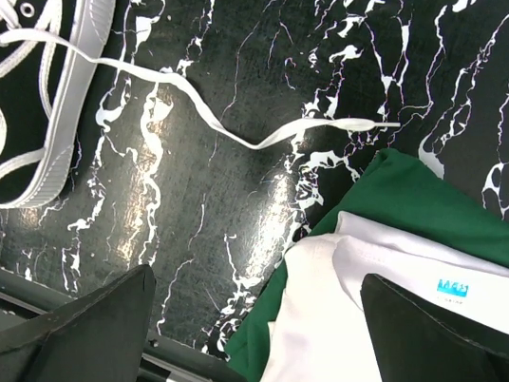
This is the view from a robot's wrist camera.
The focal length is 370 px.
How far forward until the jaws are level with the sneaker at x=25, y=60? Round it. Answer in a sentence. I'd say 17 cm.
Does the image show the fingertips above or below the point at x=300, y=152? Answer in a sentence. In the image, the fingertips are below the point at x=300, y=152.
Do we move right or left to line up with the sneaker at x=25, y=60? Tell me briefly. Left, judging by the image.
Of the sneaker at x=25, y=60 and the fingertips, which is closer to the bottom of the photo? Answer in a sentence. The fingertips are closer to the bottom edge than the sneaker at x=25, y=60.
